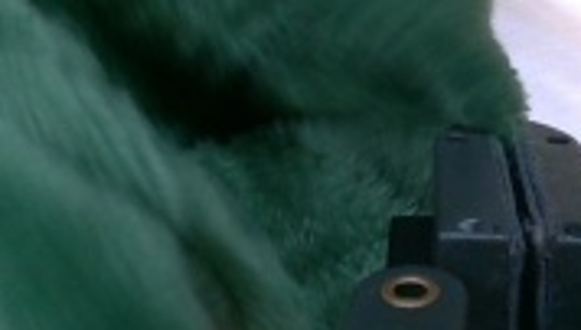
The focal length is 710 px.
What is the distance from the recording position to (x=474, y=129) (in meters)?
0.102

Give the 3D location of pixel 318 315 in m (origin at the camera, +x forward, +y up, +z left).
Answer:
(0.115, -0.024, -0.005)

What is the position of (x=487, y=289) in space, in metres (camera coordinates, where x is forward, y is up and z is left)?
(0.074, -0.013, -0.021)

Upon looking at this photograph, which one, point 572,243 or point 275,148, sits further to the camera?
point 275,148

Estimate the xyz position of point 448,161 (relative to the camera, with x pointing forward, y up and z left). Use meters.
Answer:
(0.089, 0.000, -0.020)

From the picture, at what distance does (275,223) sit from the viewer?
12.2 centimetres

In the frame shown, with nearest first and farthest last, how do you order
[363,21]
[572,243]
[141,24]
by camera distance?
[572,243] < [363,21] < [141,24]

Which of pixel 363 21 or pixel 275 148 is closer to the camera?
pixel 363 21

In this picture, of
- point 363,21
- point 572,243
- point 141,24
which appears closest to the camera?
point 572,243

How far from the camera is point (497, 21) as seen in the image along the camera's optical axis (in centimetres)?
16.2

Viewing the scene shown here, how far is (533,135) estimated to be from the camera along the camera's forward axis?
0.323ft

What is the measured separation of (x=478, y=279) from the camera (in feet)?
0.243

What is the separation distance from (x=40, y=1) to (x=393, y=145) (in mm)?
64

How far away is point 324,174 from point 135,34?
1.62 inches

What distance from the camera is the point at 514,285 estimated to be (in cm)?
7.4

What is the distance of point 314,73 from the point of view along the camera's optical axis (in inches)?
4.52

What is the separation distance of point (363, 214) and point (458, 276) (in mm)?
45

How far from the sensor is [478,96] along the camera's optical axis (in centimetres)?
10.4

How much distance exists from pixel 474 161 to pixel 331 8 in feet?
0.108

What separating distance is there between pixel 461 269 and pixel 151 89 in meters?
0.075

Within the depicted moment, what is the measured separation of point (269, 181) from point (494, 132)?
42 mm

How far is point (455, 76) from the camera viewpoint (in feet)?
0.340

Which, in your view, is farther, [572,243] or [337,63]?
[337,63]
